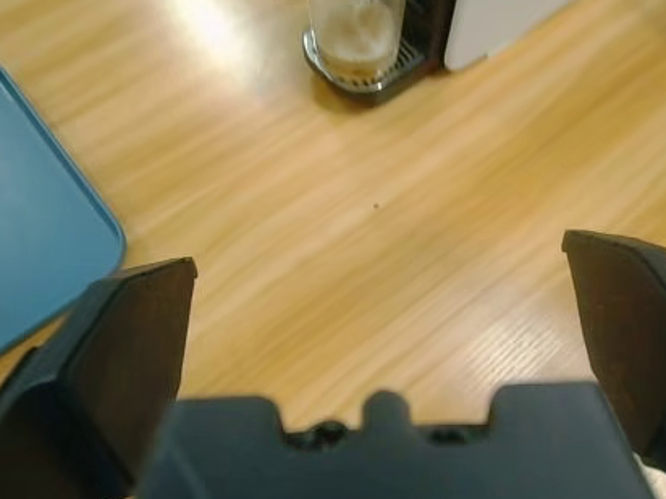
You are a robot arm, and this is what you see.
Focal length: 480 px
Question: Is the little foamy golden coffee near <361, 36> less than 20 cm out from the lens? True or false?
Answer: false

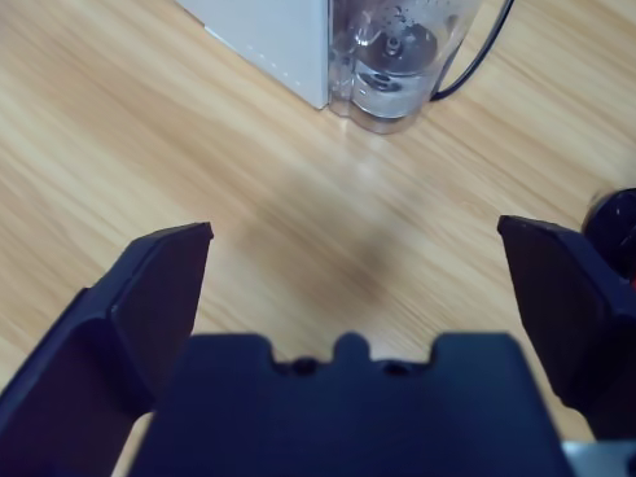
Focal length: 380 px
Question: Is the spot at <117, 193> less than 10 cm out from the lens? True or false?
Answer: false

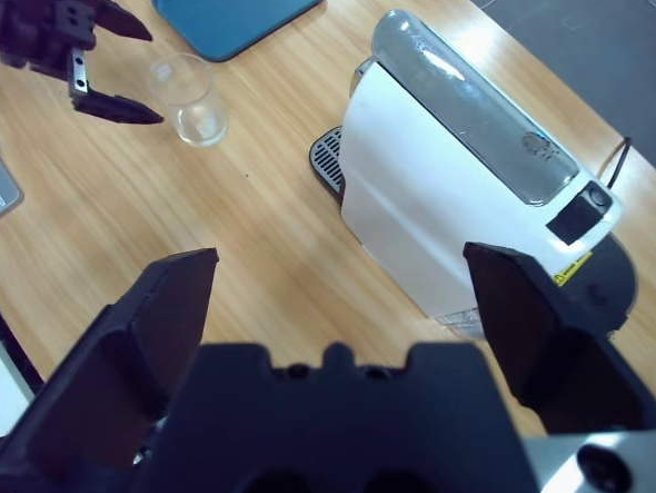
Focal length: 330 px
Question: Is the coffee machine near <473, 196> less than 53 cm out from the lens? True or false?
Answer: true

